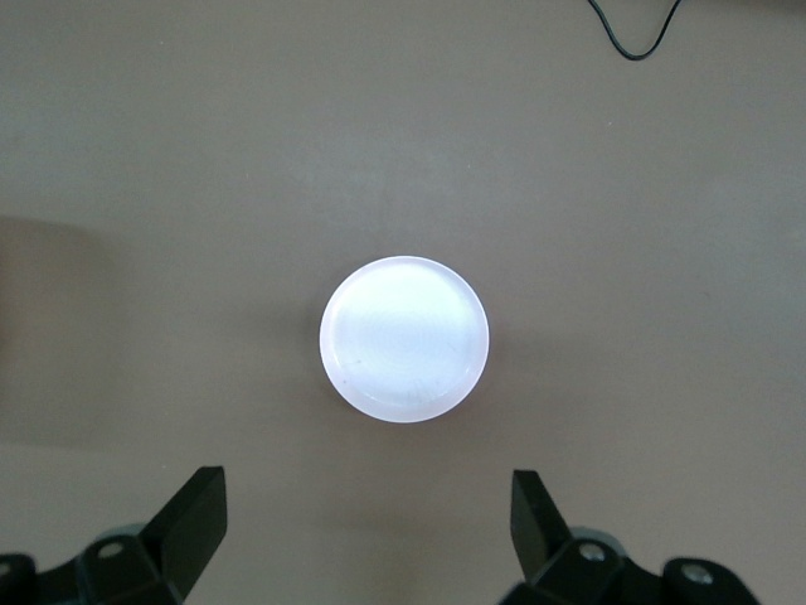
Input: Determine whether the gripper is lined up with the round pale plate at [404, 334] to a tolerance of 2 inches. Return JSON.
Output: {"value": true}
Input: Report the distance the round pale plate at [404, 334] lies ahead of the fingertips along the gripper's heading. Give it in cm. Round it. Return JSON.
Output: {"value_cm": 39}
